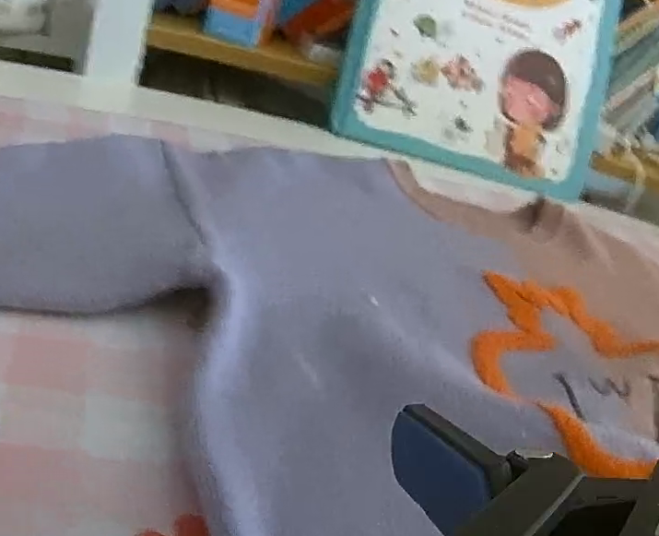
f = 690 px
Input: What's the as-the-crow-flies distance from pixel (5, 125) to pixel (65, 233)? Give it in centimetres. Digits only.
Output: 13.4
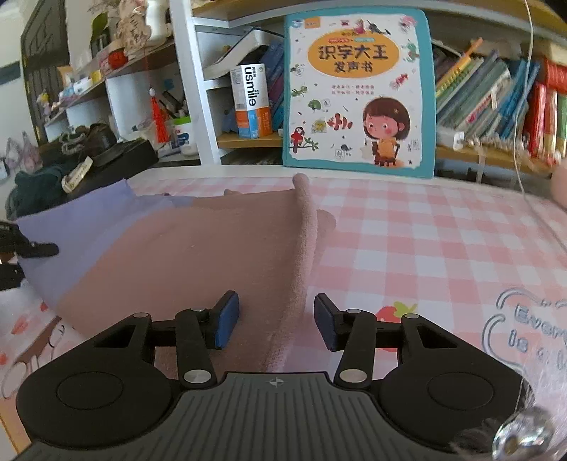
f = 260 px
Input: What's the as-the-crow-flies distance from pixel (384, 202) to pixel (351, 198)? Give it in centimetres. Digits only.
Output: 4.1
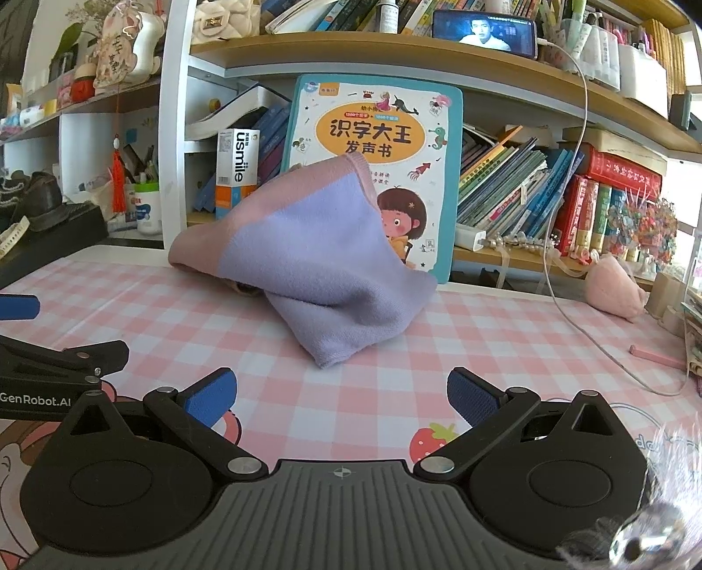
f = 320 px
Input: What's the as-the-crow-flies distance from pixel (207, 134) to pixel (387, 185)? Give it in centimetres. Digits only.
Output: 28.9
